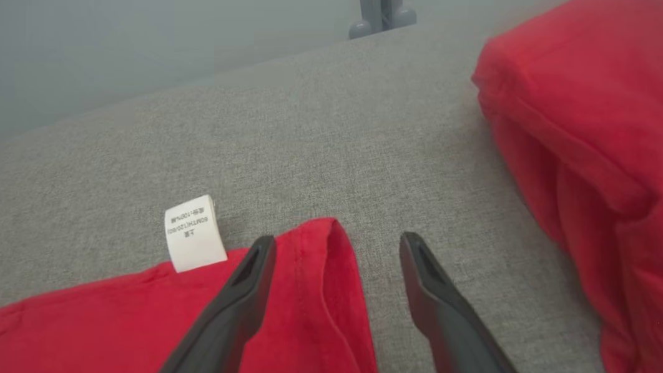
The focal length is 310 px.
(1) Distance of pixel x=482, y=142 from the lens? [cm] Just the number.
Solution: 17.2
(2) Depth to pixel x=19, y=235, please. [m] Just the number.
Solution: 0.203
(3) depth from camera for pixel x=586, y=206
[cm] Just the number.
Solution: 10.4
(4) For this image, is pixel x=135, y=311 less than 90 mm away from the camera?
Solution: No
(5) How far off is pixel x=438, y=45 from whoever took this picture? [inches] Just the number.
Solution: 9.5
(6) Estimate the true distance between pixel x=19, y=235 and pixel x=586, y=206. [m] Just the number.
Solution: 0.319
